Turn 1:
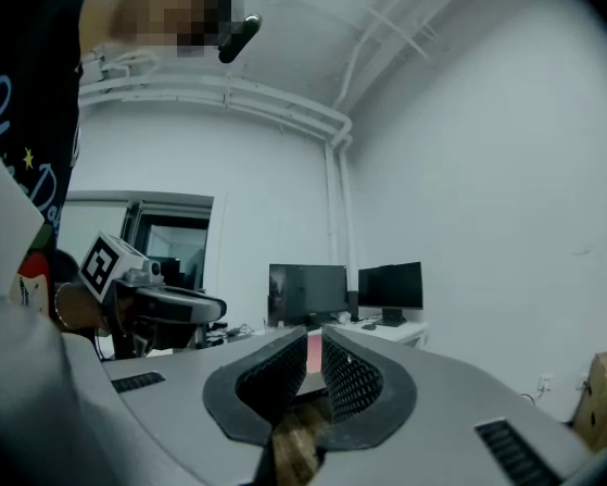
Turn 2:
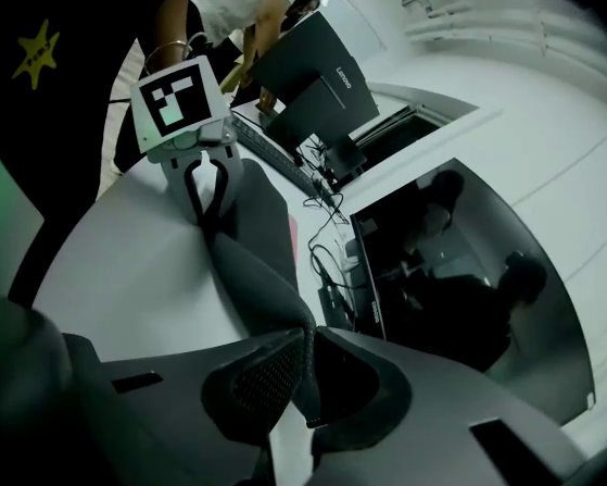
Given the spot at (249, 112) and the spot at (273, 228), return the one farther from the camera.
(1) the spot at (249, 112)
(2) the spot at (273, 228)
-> (1)
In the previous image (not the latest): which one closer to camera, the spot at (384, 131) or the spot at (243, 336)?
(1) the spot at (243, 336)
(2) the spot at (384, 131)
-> (1)
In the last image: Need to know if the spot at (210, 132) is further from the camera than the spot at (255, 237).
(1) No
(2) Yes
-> (1)
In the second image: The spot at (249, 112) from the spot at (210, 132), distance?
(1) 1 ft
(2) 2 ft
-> (2)
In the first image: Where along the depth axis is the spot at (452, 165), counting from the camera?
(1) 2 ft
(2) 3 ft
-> (2)
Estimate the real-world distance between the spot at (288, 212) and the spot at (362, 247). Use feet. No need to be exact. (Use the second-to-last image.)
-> 3 ft
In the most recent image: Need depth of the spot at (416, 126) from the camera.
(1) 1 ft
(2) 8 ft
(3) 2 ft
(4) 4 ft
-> (4)
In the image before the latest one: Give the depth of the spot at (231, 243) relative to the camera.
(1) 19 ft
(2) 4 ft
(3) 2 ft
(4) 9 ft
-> (2)
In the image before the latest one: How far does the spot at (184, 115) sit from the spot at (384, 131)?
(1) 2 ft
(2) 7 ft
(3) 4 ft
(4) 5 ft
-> (2)
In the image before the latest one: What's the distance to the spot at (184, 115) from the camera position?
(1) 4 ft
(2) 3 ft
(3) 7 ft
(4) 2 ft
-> (1)
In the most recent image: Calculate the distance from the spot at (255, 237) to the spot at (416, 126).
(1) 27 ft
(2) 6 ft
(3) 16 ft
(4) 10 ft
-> (2)
